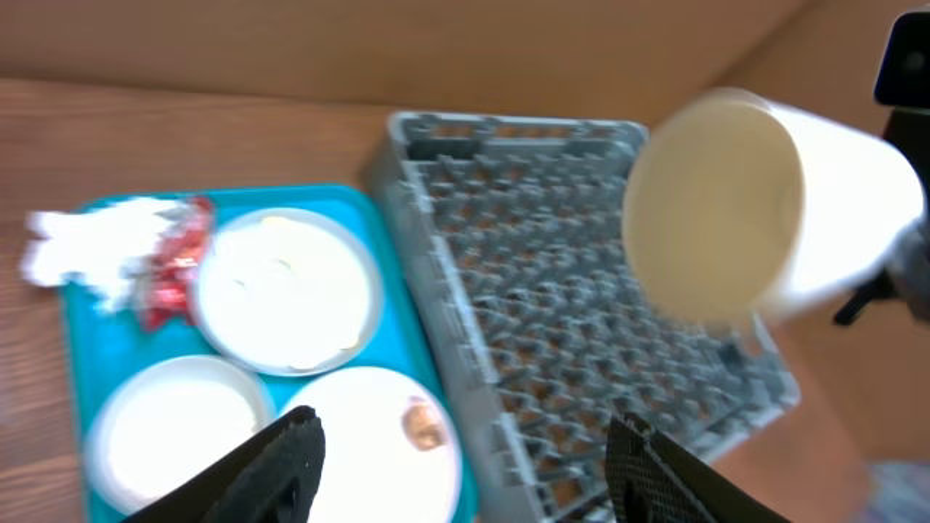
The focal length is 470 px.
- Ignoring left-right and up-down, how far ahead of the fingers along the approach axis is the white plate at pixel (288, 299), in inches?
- In the gripper's forward direction, the gap from the tips to the white plate at pixel (288, 299) measures 13.9 inches.
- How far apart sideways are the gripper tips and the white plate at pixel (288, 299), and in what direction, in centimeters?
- The horizontal offset in the image from the tool tip to the white plate at pixel (288, 299) is 18.5 centimeters left.
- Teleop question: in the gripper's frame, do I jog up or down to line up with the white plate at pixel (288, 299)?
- To aim directly at the white plate at pixel (288, 299), the end effector must shift, in its own frame, down.
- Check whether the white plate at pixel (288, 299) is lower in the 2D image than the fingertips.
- No.
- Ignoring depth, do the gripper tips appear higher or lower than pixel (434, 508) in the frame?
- In the frame, the gripper tips appear higher than pixel (434, 508).
